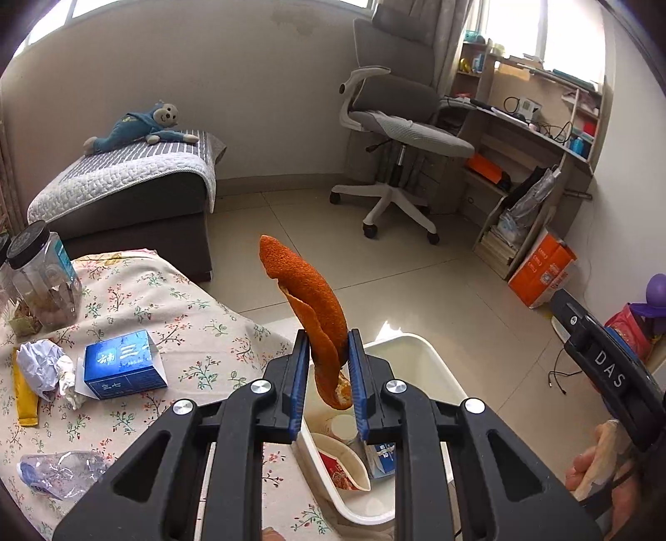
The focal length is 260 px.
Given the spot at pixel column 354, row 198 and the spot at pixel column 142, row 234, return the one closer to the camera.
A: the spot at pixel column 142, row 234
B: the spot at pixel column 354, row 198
A
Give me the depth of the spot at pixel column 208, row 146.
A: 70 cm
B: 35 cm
A
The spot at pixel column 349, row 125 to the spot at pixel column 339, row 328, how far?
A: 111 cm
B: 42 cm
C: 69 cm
A
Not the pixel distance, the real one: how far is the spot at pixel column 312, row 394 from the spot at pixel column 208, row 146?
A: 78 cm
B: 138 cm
A
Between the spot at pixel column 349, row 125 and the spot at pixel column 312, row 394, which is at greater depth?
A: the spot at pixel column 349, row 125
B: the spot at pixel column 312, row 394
A
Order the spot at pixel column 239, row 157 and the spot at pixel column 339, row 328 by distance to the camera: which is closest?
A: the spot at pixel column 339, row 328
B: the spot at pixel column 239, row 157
A
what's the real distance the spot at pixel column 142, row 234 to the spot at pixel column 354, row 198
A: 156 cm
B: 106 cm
B
